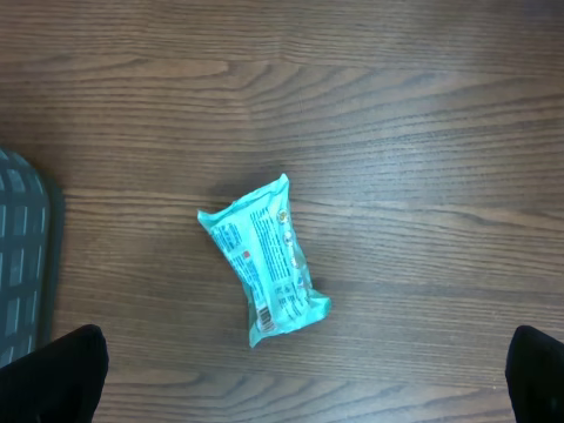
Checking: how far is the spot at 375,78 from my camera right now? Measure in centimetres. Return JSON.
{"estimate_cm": 34}
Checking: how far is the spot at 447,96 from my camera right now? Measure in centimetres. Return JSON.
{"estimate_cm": 34}
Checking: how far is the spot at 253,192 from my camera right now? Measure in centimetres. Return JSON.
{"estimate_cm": 32}
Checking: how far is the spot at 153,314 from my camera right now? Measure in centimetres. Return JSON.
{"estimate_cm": 35}
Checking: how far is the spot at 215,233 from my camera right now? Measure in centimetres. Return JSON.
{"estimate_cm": 31}
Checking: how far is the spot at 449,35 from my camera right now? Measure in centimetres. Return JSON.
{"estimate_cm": 34}
